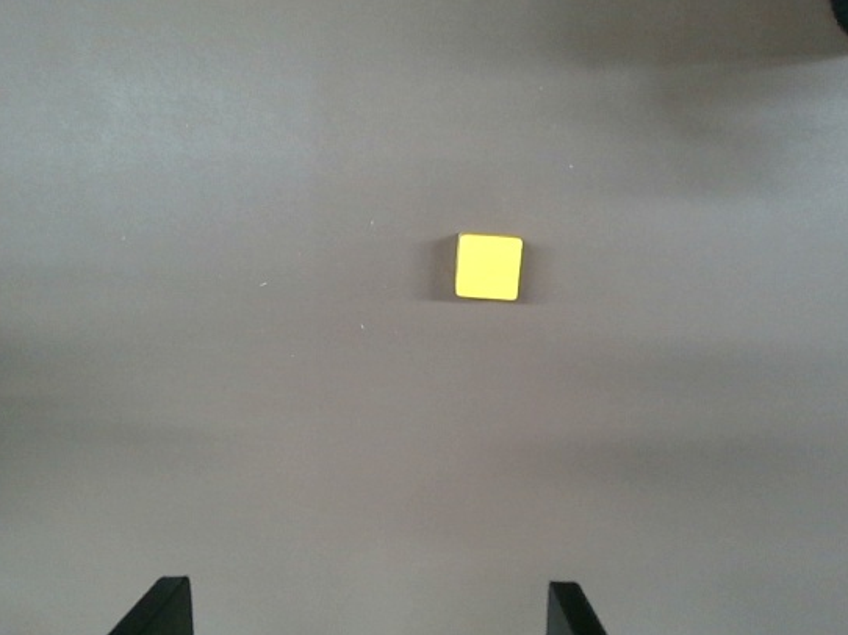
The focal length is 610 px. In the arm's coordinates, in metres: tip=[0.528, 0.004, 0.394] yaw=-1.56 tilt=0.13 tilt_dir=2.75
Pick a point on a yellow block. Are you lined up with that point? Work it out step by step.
Yellow block: pixel (490, 260)
Going straight down, the gripper lands at: (421, 337)
Gap right in the picture ≈ 0.058 m
Gap up in the picture ≈ 0.071 m
Picture right, in the arm's axes = (cos(yaw), sin(yaw)) = (cos(-1.56), sin(-1.56)) = (0.011, -1.000)
Picture up, in the arm's axes = (-sin(yaw), cos(yaw)) = (1.000, 0.011)
Move = gap right * picture right + gap up * picture up = 0.058 * (0.011, -1.000) + 0.071 * (1.000, 0.011) = (0.072, -0.057) m
Goal = tip + move = (0.528, 0.004) + (0.072, -0.057) = (0.600, -0.053) m
Length of the move = sqrt(0.072^2 + (-0.057)^2) = 0.092 m
Lined up (within 0.02 m)? 0.092 >= 0.02, so no
